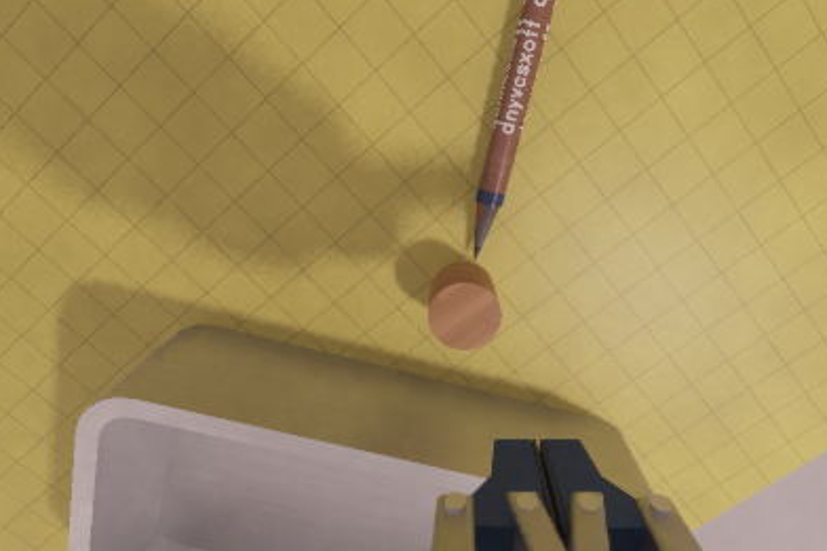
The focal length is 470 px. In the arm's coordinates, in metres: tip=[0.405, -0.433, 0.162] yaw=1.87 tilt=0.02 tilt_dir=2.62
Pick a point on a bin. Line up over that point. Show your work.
Bin: pixel (275, 511)
Going straight down, the gripper lands at: (498, 316)
Offset right in the picture ≈ -0.111 m
Offset up in the picture ≈ -0.107 m
Picture right, in the arm's axes = (cos(yaw), sin(yaw)) = (cos(1.87), sin(1.87)) = (-0.295, 0.956)
Picture up, in the arm's axes = (-sin(yaw), cos(yaw)) = (-0.956, -0.295)
Move = offset right × picture right + offset up × picture up = -0.111 × (-0.295, 0.956) + (-0.107) × (-0.956, -0.295) = (0.135, -0.075) m
Goal = tip + move = (0.405, -0.433) + (0.135, -0.075) = (0.540, -0.508) m
Length of the move = √(0.135² + (-0.075)²) = 0.154 m
Lined up to begin with (within 0.02 m)? 0.154 ≥ 0.02, so no
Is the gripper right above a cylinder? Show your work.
Cylinder: pixel (463, 307)
Going straight down, the gripper lands at: (498, 316)
Offset right in the picture ≈ -0.017 m
Offset up in the picture ≈ 0.017 m
Picture right, in the arm's axes = (cos(yaw), sin(yaw)) = (cos(1.87), sin(1.87)) = (-0.295, 0.956)
Picture up, in the arm's axes = (-sin(yaw), cos(yaw)) = (-0.956, -0.295)
Move = offset right × picture right + offset up × picture up = -0.017 × (-0.295, 0.956) + 0.017 × (-0.956, -0.295) = (-0.011, -0.021) m
Goal = tip + move = (0.405, -0.433) + (-0.011, -0.021) = (0.394, -0.454) m
Length of the move = √((-0.011)² + (-0.021)²) = 0.024 m
Lined up (within 0.02 m)? 0.024 ≥ 0.02, so no
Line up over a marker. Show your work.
Marker: pixel (528, 45)
Going straight down, the gripper lands at: (498, 316)
Offset right in the picture ≈ 0.005 m
Offset up in the picture ≈ 0.112 m
Picture right, in the arm's axes = (cos(yaw), sin(yaw)) = (cos(1.87), sin(1.87)) = (-0.295, 0.956)
Picture up, in the arm's axes = (-sin(yaw), cos(yaw)) = (-0.956, -0.295)
Move = offset right × picture right + offset up × picture up = 0.005 × (-0.295, 0.956) + 0.112 × (-0.956, -0.295) = (-0.109, -0.028) m
Goal = tip + move = (0.405, -0.433) + (-0.109, -0.028) = (0.296, -0.461) m
Length of the move = √((-0.109)² + (-0.028)²) = 0.113 m
Lined up to begin with (within 0.02 m)? 0.113 ≥ 0.02, so no
